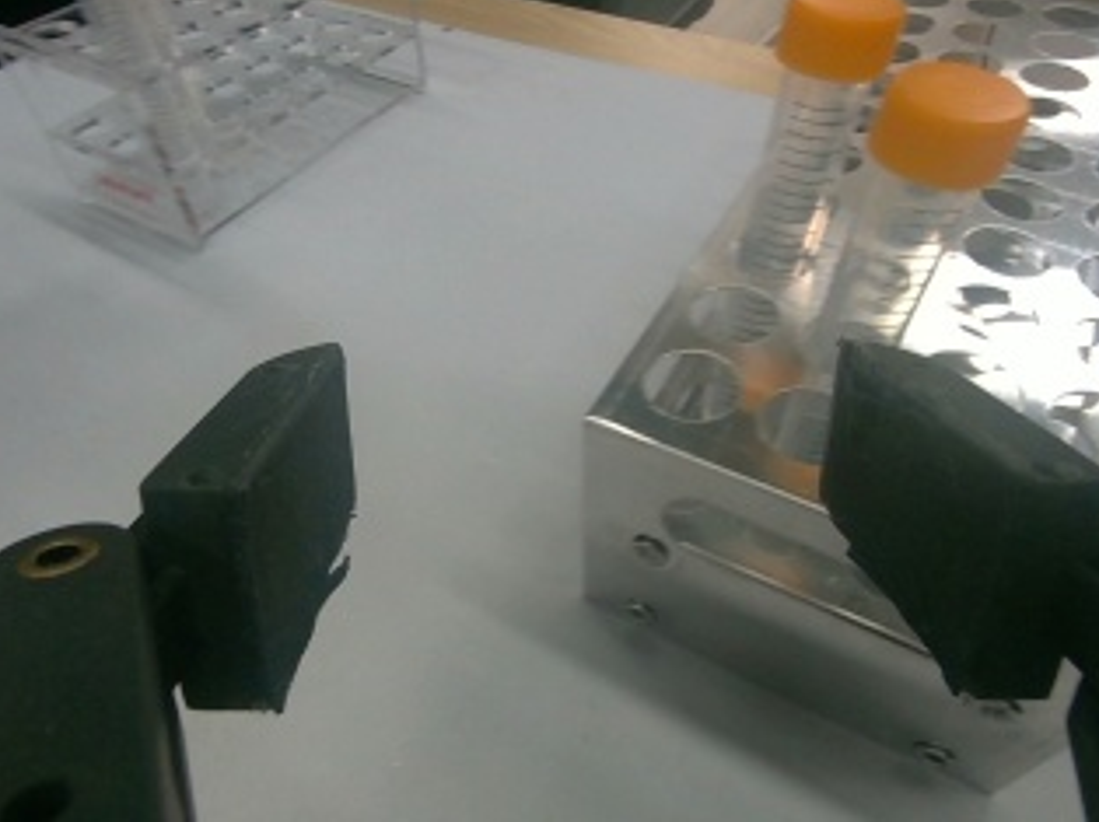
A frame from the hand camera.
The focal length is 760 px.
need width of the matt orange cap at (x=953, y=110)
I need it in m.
~0.020 m

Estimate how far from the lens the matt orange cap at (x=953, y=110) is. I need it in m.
~0.110 m

